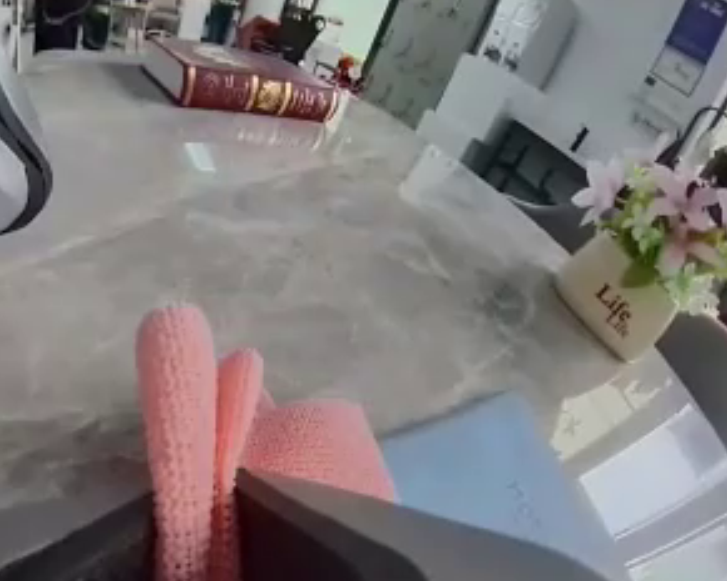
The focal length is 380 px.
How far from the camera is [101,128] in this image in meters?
0.245

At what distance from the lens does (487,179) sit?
115.11 inches

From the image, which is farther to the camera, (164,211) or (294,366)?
(164,211)

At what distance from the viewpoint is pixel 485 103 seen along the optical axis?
2.607m

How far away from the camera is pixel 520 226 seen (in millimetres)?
540

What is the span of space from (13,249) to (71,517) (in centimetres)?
14.7

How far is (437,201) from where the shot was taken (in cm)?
44.6

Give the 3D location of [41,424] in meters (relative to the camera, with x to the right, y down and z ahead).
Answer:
(-0.103, 0.048, 0.091)

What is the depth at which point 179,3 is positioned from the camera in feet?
14.193

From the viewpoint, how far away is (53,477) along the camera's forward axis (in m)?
0.083

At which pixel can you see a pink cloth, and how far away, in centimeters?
(194, 502), 7.2 centimeters

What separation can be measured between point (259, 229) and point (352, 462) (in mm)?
158

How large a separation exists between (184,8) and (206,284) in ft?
20.935

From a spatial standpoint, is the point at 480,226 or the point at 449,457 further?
the point at 480,226

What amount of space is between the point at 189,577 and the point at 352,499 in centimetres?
4.3

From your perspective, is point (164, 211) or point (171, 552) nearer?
point (171, 552)

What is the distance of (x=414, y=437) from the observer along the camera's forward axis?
167 millimetres

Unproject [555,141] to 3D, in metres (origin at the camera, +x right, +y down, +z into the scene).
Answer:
(1.420, -1.026, 2.690)
